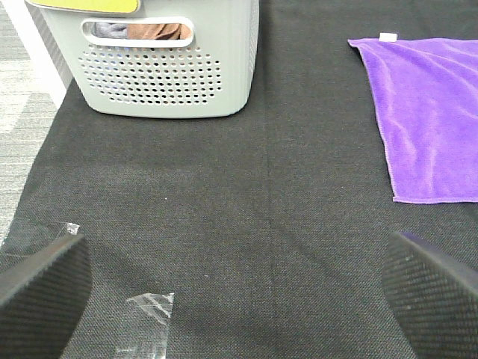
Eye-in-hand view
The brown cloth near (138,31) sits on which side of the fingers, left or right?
left
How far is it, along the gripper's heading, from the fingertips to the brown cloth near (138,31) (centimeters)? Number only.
31.6
